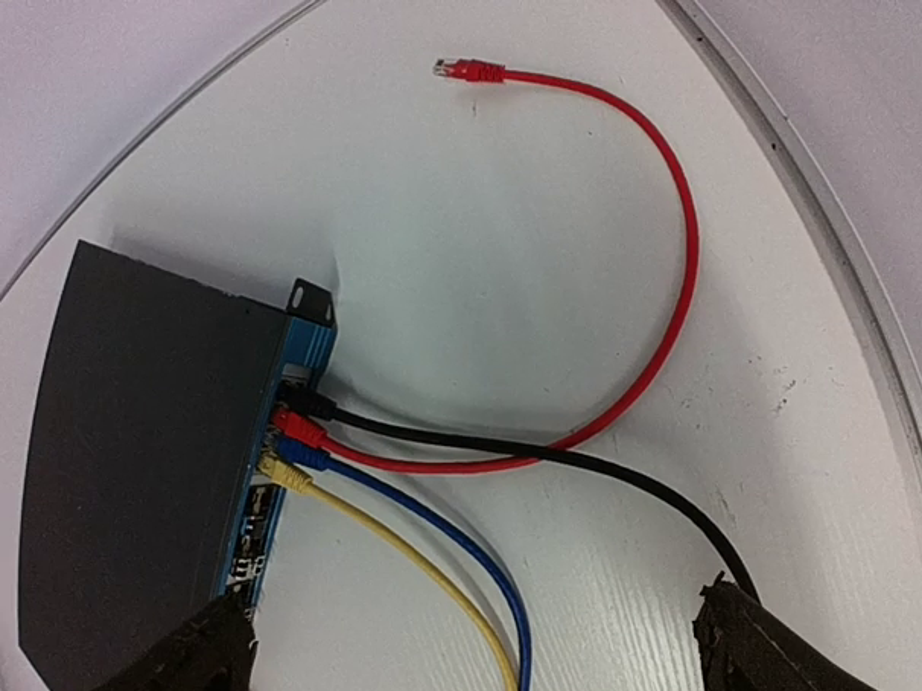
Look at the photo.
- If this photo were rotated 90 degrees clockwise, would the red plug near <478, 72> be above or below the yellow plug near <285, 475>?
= below
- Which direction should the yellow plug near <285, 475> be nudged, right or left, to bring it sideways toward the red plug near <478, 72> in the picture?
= right
